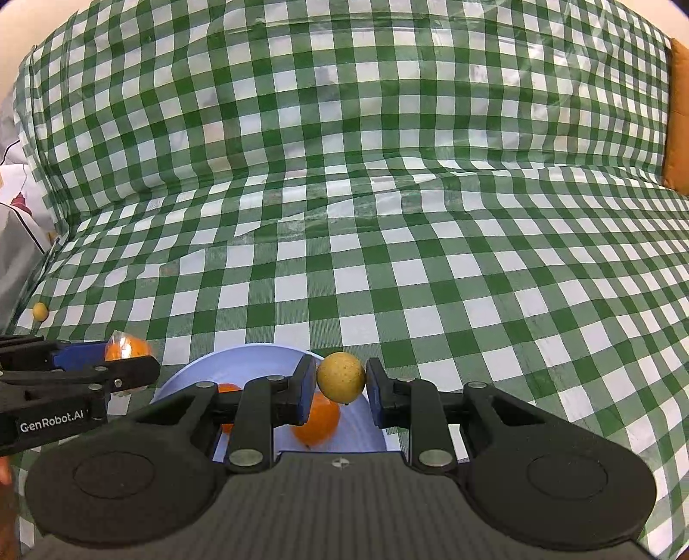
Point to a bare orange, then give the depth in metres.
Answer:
(317, 424), 0.208 metres

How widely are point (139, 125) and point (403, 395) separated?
21.82 inches

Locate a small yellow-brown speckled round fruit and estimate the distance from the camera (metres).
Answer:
[341,376], 0.130 metres

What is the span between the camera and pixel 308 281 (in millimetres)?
335

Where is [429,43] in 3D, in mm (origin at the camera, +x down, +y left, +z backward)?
(-378, -135, -375)

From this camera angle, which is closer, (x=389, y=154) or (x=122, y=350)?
(x=122, y=350)

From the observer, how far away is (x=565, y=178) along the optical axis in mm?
434

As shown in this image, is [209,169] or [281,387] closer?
[281,387]

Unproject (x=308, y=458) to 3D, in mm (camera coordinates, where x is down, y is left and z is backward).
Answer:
(34, 7, -58)

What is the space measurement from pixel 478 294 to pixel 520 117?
37.3cm

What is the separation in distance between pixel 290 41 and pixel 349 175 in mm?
233

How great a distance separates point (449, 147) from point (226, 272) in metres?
0.41

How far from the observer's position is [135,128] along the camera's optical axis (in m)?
0.40

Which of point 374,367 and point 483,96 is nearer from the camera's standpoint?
point 374,367

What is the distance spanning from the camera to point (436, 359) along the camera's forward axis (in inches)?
10.66

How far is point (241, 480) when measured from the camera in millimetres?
50

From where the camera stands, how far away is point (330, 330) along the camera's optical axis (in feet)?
0.97

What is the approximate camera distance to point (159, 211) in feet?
1.50

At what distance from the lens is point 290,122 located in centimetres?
44.2
